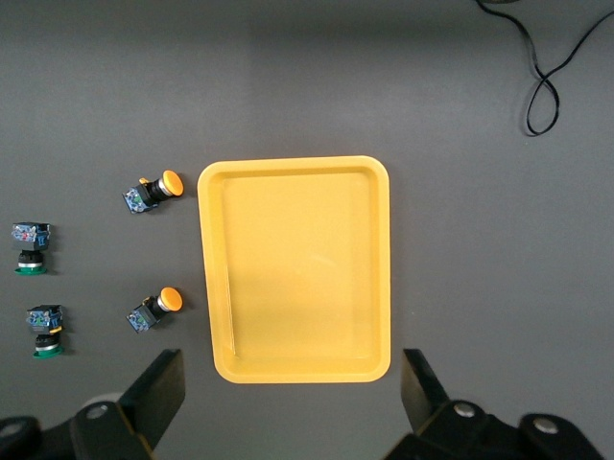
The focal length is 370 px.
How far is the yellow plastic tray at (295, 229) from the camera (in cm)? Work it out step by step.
Real span: about 32.6 cm
Edge pixels: (293, 159), (295, 381)
Apparent span = sqrt((295 - 293)^2 + (381 - 159)^2) = 222 px
Distance = focal length * real span / apparent span = 370 * 32.6 / 222 = 54.3 cm
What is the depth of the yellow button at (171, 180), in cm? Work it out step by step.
Real span: about 3.8 cm
Edge pixels: (165, 170), (180, 194)
Apparent span = sqrt((180 - 165)^2 + (194 - 170)^2) = 28 px
Distance = focal length * real span / apparent span = 370 * 3.8 / 28 = 50.2 cm
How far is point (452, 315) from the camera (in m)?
0.553
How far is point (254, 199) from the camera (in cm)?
54.2
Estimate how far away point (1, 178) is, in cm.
55.8
